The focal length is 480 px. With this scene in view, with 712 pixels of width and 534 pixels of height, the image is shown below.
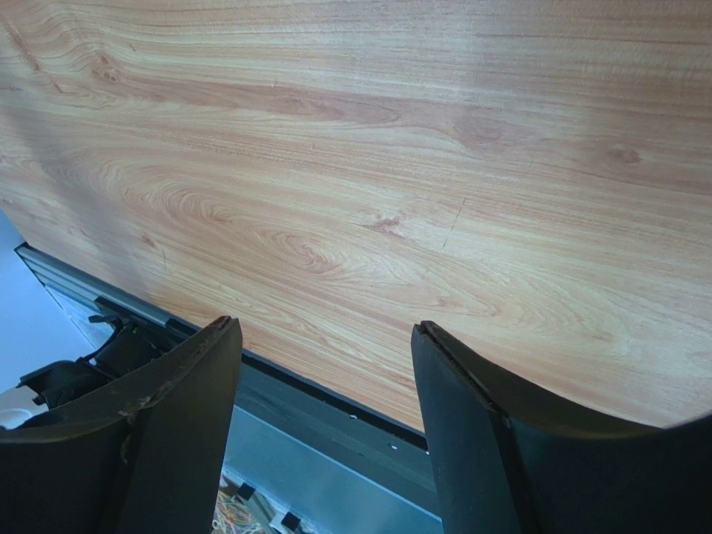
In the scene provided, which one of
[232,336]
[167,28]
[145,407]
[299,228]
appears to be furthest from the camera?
[299,228]

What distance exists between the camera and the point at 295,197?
10.44 inches

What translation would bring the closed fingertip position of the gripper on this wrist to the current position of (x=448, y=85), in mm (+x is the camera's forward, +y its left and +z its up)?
(27, -44, 83)

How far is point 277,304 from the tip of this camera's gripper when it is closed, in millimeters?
220

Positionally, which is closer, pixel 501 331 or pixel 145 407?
pixel 145 407

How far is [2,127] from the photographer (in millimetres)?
422

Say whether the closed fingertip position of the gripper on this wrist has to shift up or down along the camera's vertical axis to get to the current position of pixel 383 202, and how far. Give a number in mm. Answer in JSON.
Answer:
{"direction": "up", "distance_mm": 48}

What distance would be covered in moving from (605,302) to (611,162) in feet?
0.22

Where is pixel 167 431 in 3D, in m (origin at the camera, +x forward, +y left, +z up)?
(0.082, 0.033, -0.029)

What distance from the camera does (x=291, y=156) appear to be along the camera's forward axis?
0.803ft

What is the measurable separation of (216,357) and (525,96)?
13.1 centimetres

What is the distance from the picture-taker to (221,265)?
0.37 metres

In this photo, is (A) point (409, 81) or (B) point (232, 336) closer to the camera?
(B) point (232, 336)

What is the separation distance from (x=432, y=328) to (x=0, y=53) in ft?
1.29

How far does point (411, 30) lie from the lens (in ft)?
0.56

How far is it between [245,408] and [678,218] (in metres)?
0.51

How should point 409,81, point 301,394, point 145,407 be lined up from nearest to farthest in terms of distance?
point 145,407
point 409,81
point 301,394

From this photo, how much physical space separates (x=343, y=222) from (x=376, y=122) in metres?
0.07

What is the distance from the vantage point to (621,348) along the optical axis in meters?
0.22

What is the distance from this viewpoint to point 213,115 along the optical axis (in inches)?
10.07

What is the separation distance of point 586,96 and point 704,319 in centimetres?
9.9

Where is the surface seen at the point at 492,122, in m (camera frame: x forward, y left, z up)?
(0.177, -0.049, 0.053)

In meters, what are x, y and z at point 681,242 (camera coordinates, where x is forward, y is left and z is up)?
(0.171, -0.112, 0.009)

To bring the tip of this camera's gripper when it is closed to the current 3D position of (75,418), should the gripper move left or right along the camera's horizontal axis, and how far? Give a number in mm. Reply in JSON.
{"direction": "left", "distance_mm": 30}

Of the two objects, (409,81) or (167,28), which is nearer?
(409,81)

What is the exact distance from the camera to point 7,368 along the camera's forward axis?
75.4cm

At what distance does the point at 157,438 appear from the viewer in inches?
3.03
